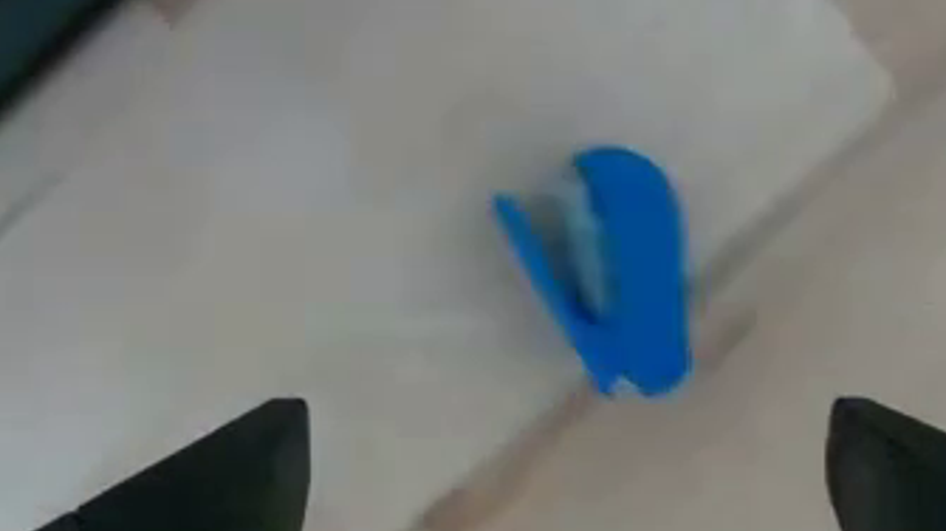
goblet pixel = not in the image
